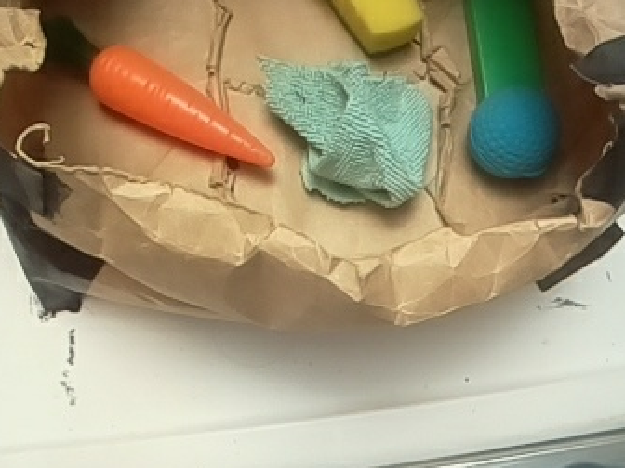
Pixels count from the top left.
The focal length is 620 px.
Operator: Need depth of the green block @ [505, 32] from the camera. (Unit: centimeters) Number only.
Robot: 30.1
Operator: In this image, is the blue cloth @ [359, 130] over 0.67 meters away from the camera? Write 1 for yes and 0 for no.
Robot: 0
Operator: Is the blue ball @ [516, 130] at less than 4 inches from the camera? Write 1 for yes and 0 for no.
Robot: 0
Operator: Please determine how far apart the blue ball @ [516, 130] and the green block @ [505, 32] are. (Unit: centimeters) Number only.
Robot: 5.6
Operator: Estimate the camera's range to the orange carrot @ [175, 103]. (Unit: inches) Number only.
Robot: 11.2
